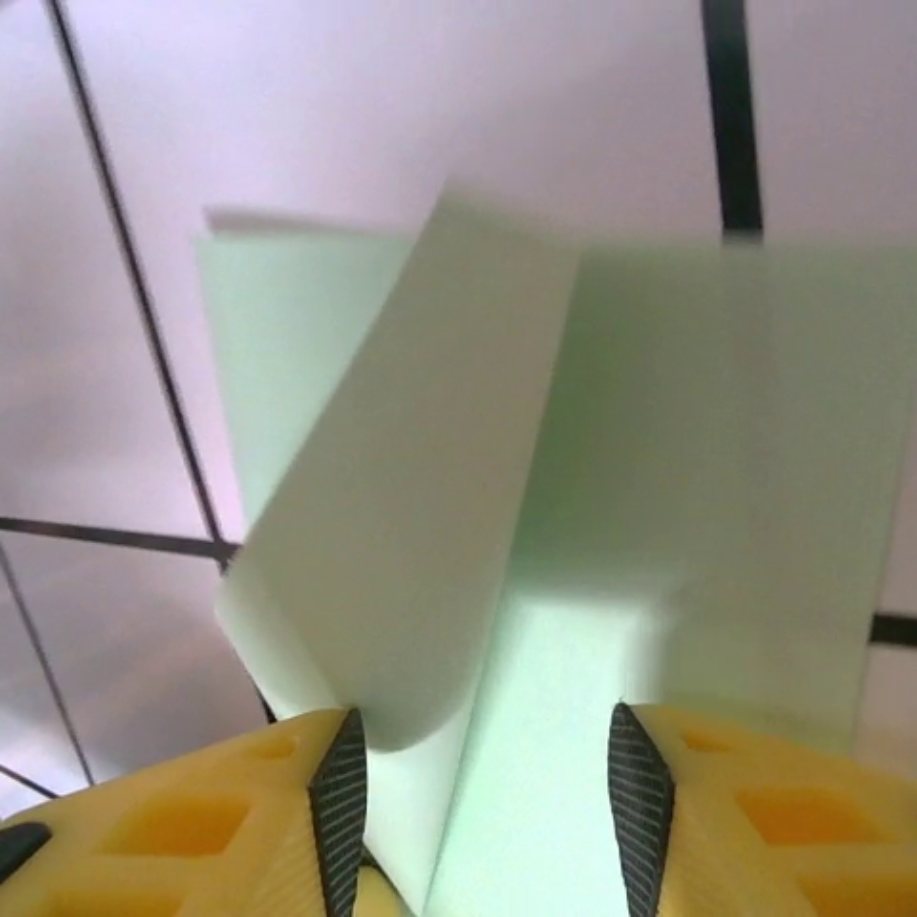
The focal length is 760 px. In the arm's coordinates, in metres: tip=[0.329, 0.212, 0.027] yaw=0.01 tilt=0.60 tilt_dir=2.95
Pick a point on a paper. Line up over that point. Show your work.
Paper: at (723, 440)
Where the gripper would land: (554, 676)
Gap right in the image: about 0.020 m
Gap up in the image: about 0.039 m
Image right, in the arm's axes = (cos(yaw), sin(yaw)) = (cos(0.01), sin(0.01)) = (1.000, 0.010)
Image up, in the arm's axes = (-sin(yaw), cos(yaw)) = (-0.010, 1.000)
Move = gap right * image right + gap up * image up = 0.020 * (1.000, 0.010) + 0.039 * (-0.010, 1.000) = (0.020, 0.039) m
Goal = tip + move = (0.329, 0.212) + (0.020, 0.039) = (0.349, 0.251) m
Length of the move = sqrt(0.020^2 + 0.039^2) = 0.044 m
Already lined up (within 0.02 m)? 0.044 >= 0.02, so no
